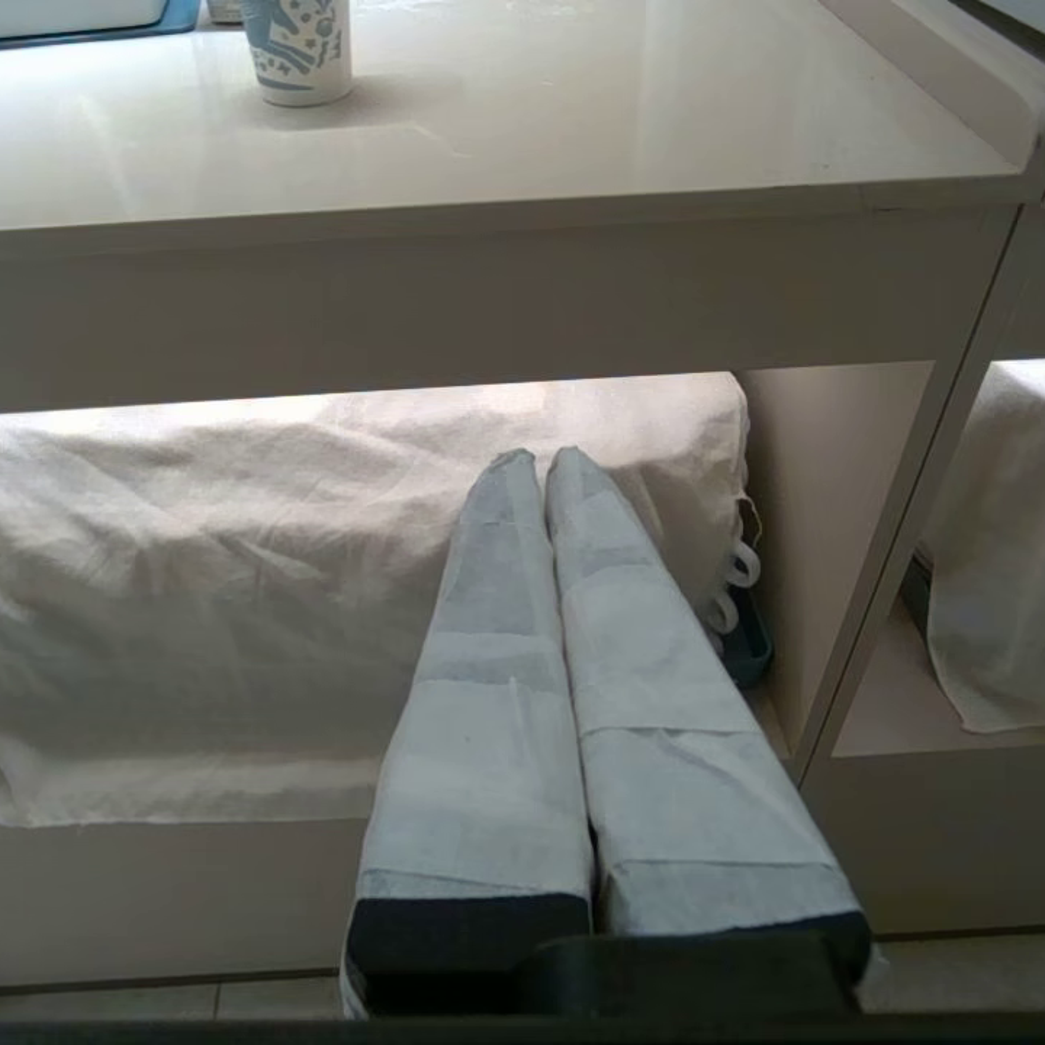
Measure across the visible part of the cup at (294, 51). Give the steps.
Real size ~ 5.3 cm
Edges: (251, 54), (348, 49)
Apparent size = sqrt((348 - 251)**2 + (54 - 49)**2) = 97 px
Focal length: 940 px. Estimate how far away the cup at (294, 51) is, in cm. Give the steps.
Distance = focal length * real size / apparent size = 940 * 5.3 / 97 = 51.4 cm
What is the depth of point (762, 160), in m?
0.447
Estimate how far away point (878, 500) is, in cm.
59.6
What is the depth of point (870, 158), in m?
0.445
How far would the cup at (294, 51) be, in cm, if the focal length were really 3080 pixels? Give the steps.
Distance = focal length * real size / apparent size = 3080 * 5.3 / 97 = 168.3 cm
